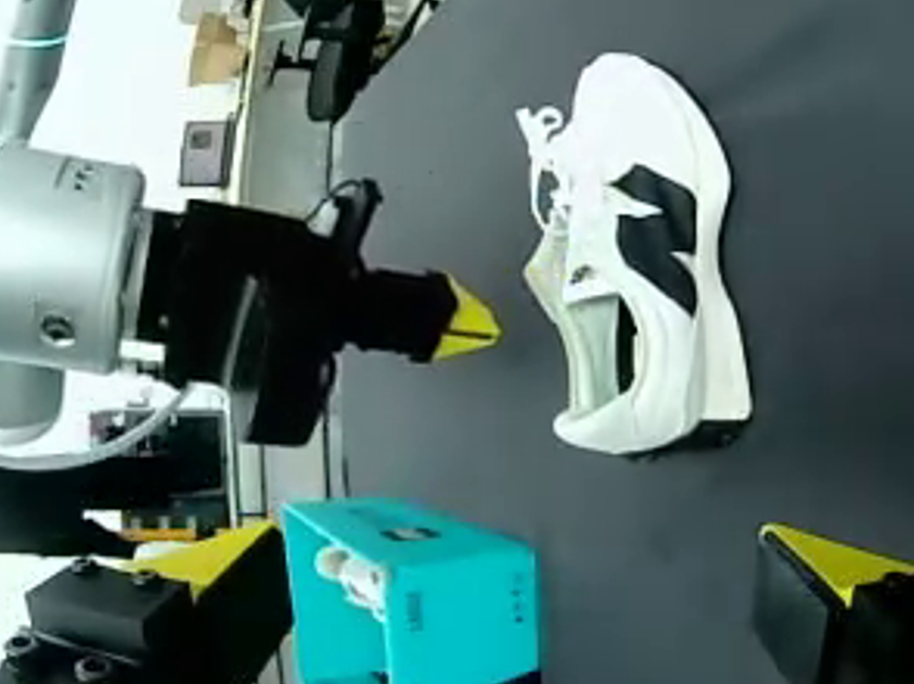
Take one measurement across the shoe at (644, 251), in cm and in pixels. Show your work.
True size ≈ 12.5 cm
Edges: (531, 263), (720, 244)
Size in the image = √((720 - 531)² + (263 - 244)²) = 190 px
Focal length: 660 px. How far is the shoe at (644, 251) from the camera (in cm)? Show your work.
Depth = focal length · true size / size in the image = 660 · 12.5 / 190 = 43.4 cm
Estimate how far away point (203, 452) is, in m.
2.57
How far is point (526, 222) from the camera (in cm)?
63.8
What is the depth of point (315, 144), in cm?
348.8
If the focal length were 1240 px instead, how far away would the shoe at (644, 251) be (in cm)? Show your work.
Depth = focal length · true size / size in the image = 1240 · 12.5 / 190 = 81.6 cm
